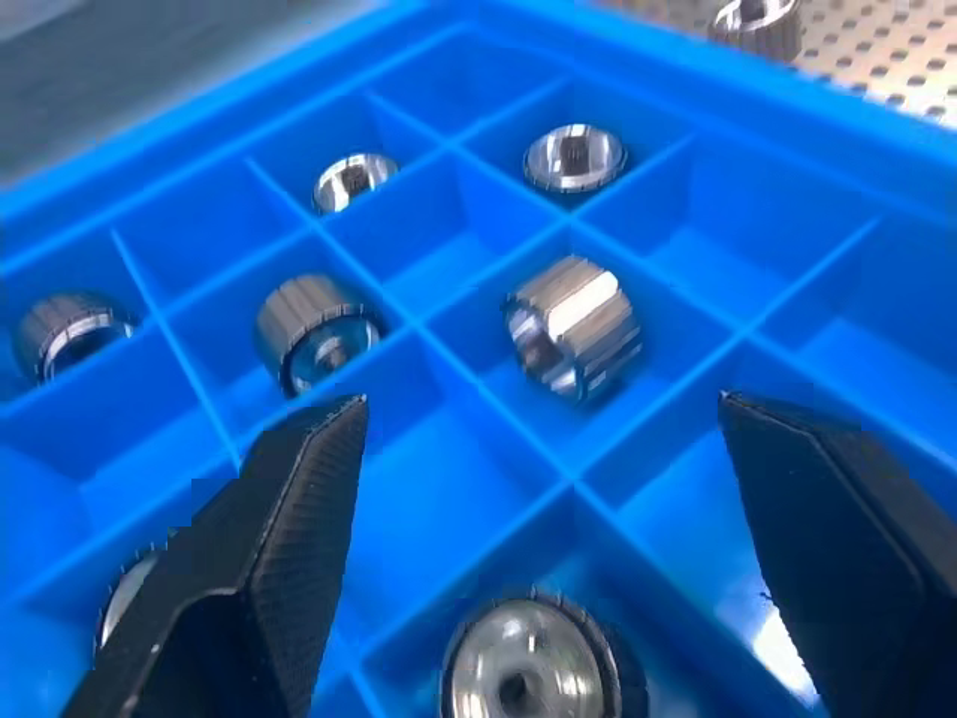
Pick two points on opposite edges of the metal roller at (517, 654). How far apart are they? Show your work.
True span ≈ 3.3 cm
Edge pixels: (449, 654), (625, 654)
Apparent span = 625 − 449 = 176 px
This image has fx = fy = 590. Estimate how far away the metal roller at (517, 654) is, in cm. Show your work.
Distance = focal length × true span ÷ apparent span = 590 × 3.3 ÷ 176 = 11.1 cm
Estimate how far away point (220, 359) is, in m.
0.18
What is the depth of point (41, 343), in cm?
17.5
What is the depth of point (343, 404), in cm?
9.4
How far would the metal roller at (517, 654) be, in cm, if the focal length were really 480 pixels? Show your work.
Distance = focal length × true span ÷ apparent span = 480 × 3.3 ÷ 176 = 9.0 cm
